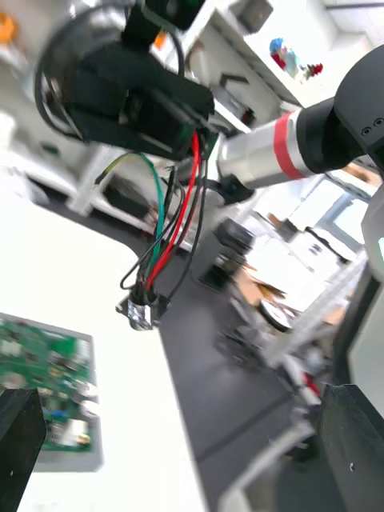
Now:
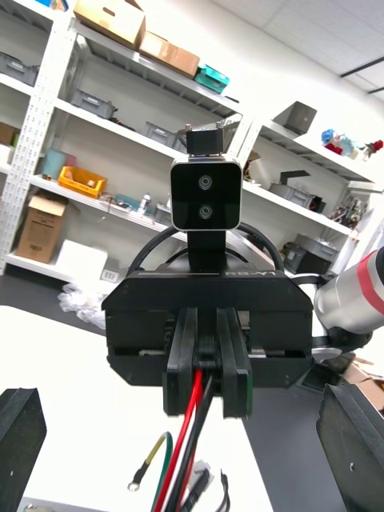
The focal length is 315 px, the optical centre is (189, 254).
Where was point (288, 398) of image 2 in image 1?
[186, 292]
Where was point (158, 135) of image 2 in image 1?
out of view
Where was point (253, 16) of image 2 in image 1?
out of view
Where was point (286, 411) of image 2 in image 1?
[182, 302]
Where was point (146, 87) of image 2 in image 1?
out of view
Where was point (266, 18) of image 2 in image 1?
out of view
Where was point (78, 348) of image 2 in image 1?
out of view
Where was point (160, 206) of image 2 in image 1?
hidden
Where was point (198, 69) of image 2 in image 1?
out of view
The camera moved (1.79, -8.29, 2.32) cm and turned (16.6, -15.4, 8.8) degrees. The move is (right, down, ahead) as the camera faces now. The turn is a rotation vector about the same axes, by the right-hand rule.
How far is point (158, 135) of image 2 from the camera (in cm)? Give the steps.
In image 1: out of view, so can't triangulate
Depth by eye ~ 225.7 cm
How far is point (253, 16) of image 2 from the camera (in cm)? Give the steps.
In image 1: out of view, so can't triangulate
Depth by eye ~ 249.1 cm
